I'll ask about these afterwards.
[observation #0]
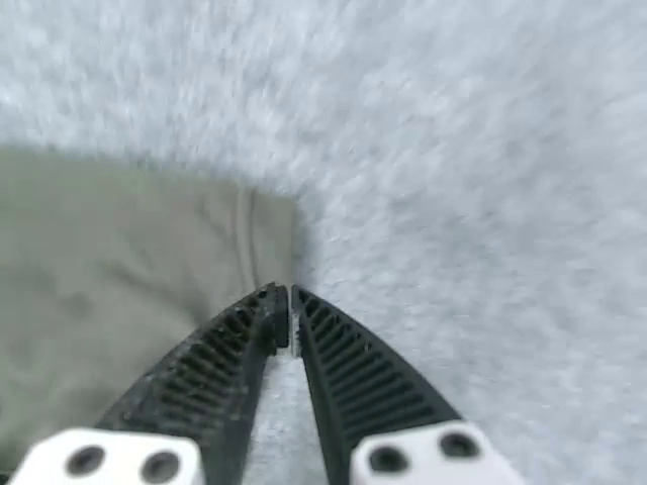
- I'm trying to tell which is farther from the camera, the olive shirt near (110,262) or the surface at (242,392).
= olive shirt near (110,262)
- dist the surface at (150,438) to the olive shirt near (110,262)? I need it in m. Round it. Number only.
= 0.15
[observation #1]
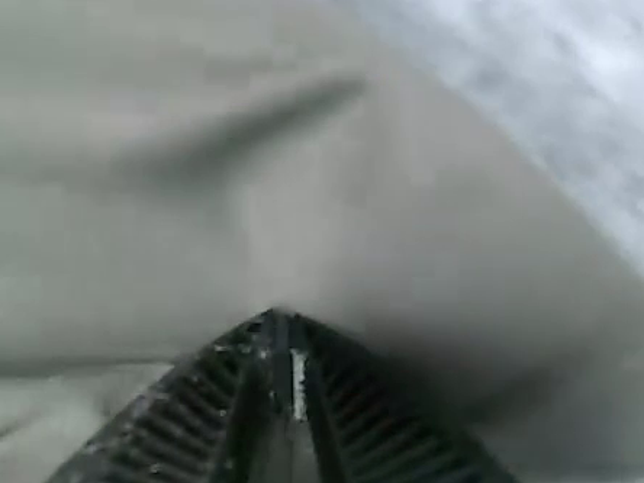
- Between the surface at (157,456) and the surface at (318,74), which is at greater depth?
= surface at (318,74)
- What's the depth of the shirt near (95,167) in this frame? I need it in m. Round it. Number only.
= 0.14
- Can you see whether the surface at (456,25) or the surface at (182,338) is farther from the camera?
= surface at (182,338)
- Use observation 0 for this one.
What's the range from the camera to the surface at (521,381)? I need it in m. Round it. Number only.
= 0.25
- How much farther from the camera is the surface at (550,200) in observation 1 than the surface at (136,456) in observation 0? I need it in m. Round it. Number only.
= 0.05
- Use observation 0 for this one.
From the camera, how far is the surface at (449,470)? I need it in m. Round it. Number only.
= 0.07
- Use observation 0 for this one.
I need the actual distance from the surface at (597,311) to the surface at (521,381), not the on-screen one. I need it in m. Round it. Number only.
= 0.06
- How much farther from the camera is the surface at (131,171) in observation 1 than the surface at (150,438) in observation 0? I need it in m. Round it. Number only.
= 0.06
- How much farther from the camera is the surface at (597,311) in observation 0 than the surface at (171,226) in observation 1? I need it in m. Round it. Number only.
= 0.12
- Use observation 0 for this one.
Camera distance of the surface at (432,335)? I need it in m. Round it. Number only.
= 0.24
